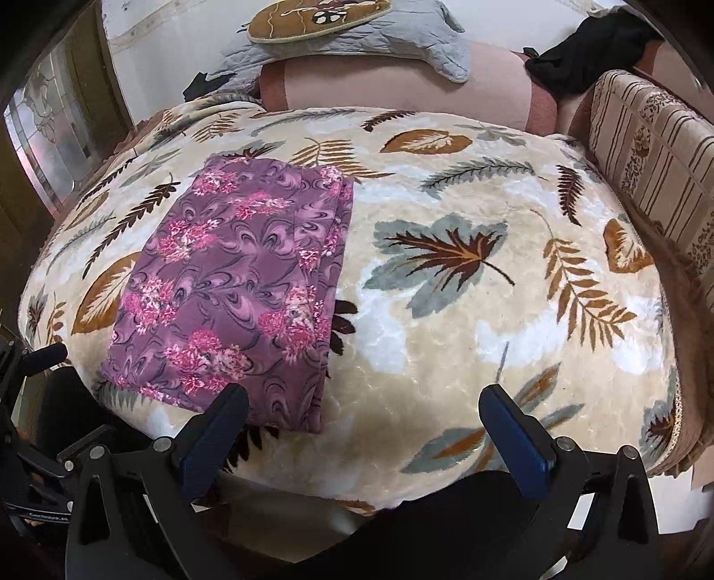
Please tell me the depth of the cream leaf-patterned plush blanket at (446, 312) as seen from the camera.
Approximately 22.0 centimetres.
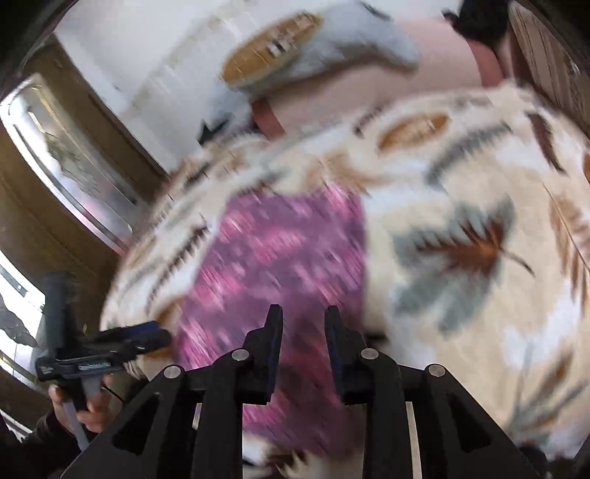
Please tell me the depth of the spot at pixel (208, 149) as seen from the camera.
Approximately 72.0 centimetres.
